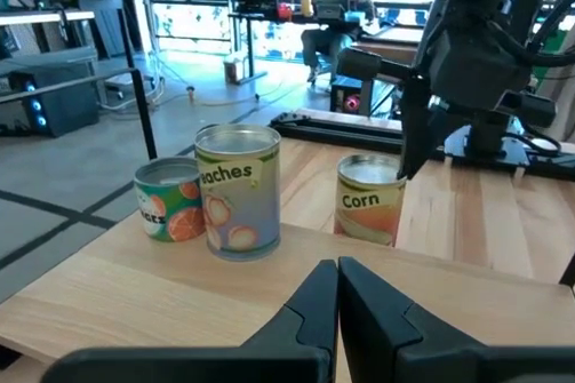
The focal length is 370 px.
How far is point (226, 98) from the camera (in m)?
3.734
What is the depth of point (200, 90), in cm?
397.2
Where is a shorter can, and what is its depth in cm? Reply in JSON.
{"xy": [169, 202], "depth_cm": 32.1}
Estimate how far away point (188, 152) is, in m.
2.635
